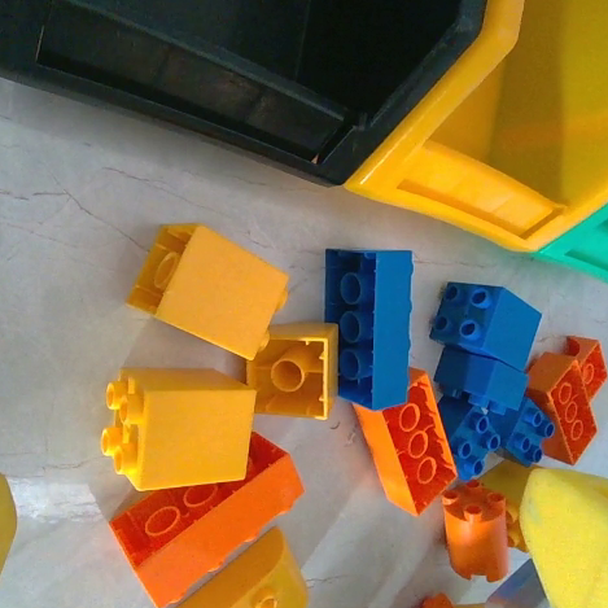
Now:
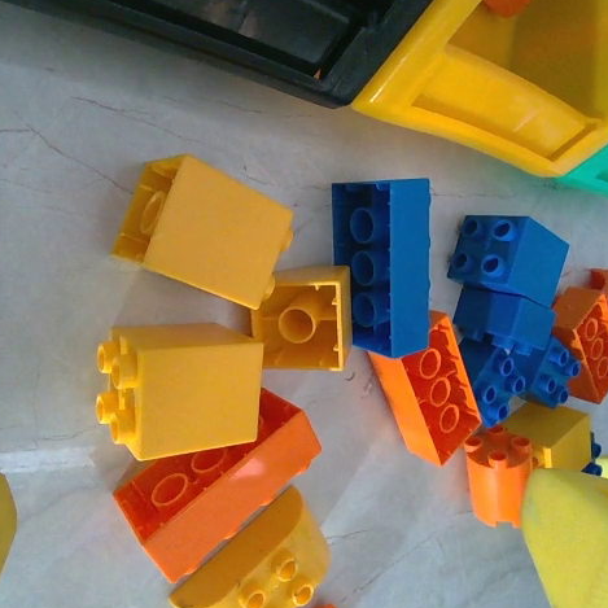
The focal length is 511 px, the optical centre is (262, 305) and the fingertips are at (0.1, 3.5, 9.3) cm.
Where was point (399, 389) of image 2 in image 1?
[380, 440]
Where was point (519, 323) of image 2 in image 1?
[493, 384]
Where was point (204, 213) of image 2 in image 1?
[211, 273]
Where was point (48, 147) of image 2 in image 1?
[80, 208]
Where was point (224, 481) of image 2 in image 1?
[213, 515]
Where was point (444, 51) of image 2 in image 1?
[423, 146]
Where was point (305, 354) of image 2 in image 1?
[293, 402]
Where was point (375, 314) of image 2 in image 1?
[359, 369]
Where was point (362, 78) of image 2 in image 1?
[353, 164]
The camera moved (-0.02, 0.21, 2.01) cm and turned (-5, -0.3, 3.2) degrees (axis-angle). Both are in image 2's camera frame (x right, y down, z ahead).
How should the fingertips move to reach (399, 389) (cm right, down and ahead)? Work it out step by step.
Match in image 1: (380, 440)
Lens distortion: small
With the camera's turn undone = (380, 440) rotated by (5, 0.3, -3.2) degrees = (387, 387)
Parallax in x = 387 - 399 = -12 px
Pixels from centre = 387 - 262 = 125 px
Depth = (focal length * move right - pixels from centre * move ahead) / parallax = (511 * (-0.02) - 125 * 2.01) / (-12) = (-10.22 - 251.25) / (-12) = -261.47 / (-12) = 21.8 cm
Right of the camera = (x - centre x) * depth / focal length = (399 - 262) * 21.8 / 511 = 5.8 cm
Down from the camera = (y - centre y) * depth / focal length = (389 - 305) * 21.8 / 511 = 3.6 cm
From the fingertips = (right, down, depth) - fingertips = (5.8, 3.6, 21.8) - (0.1, 3.5, 9.3) = (5.7, 0.1, 12.5) cm
If I closed now, would that point be between the fingertips? no
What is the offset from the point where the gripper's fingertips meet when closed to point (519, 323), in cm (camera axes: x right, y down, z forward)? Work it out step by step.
Match in image 1: (493, 384)
Lens distortion: small
With the camera's turn undone = (493, 384) rotated by (5, 0.3, -3.2) degrees = (497, 326)
Parallax in x = 497 - 519 = -22 px
Pixels from centre = 497 - 262 = 235 px
Depth = (focal length * move right - pixels from centre * move ahead) / parallax = (511 * (-0.02) - 235 * 2.01) / (-22) = (-10.22 - 472.35) / (-22) = -482.57 / (-22) = 21.9 cm
Right of the camera = (x - centre x) * depth / focal length = (519 - 262) * 21.9 / 511 = 11.0 cm
Down from the camera = (y - centre y) * depth / focal length = (323 - 305) * 21.9 / 511 = 0.8 cm
From the fingertips = (right, down, depth) - fingertips = (11.0, 0.8, 21.9) - (0.1, 3.5, 9.3) = (10.9, -2.7, 12.6) cm
If I closed now, would that point be between the fingertips? no
